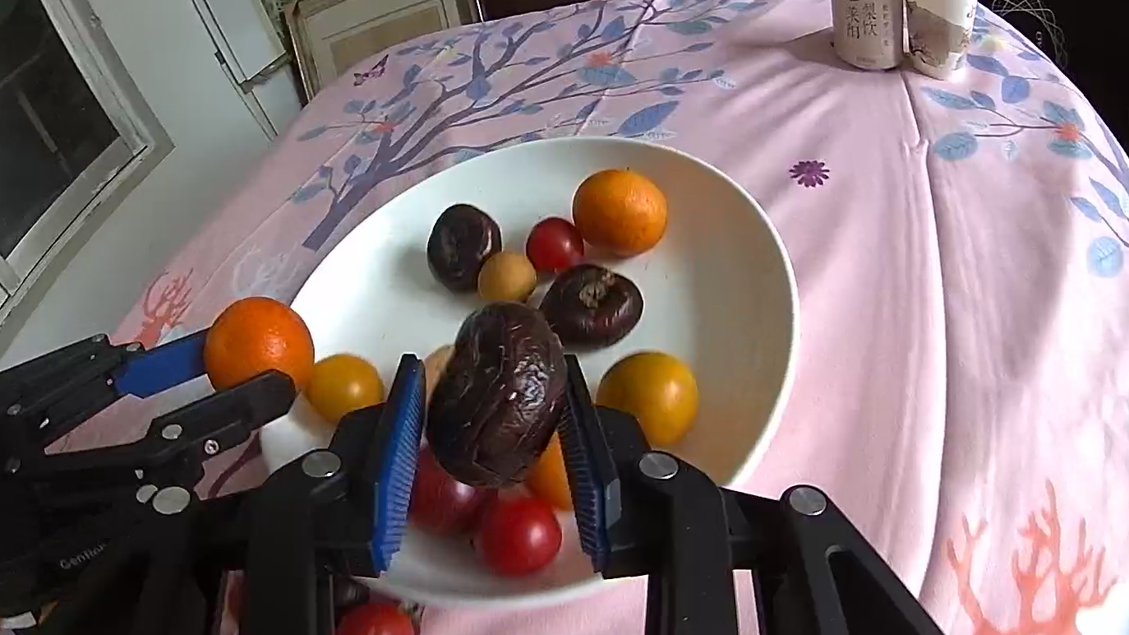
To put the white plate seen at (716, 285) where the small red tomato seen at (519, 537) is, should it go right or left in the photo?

Left

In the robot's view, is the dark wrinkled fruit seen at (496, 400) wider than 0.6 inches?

Yep

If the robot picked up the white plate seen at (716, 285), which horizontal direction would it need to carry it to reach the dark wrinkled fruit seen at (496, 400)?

Left

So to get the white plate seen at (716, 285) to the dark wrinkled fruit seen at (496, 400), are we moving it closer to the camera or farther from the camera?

Closer

